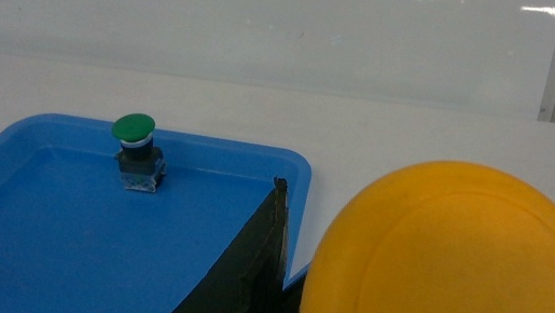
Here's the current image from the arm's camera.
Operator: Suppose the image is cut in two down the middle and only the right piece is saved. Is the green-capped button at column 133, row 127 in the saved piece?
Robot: no
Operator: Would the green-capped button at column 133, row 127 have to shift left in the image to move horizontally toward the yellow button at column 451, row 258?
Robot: no
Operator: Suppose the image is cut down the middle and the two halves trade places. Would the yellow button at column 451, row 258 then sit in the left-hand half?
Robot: yes
